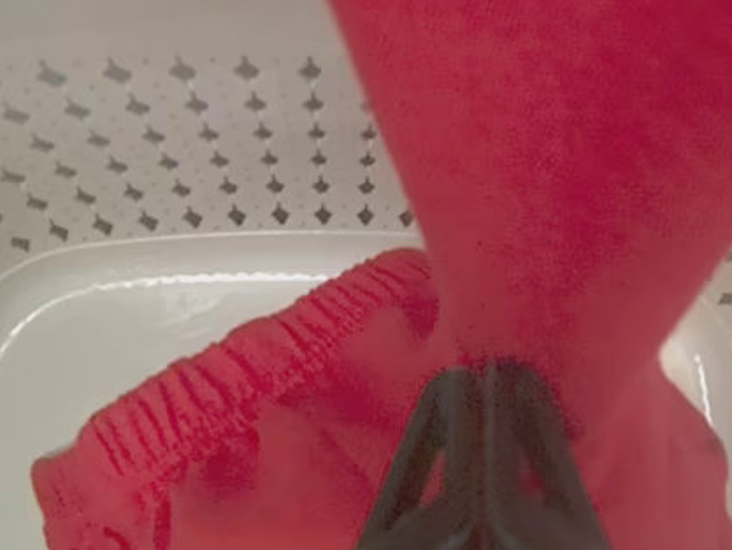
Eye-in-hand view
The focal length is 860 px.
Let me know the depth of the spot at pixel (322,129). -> 22.4 centimetres
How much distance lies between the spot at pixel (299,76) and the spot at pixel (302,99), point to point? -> 1.1 centimetres
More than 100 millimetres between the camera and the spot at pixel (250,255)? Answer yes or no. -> yes
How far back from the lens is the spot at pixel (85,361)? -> 29.1 centimetres
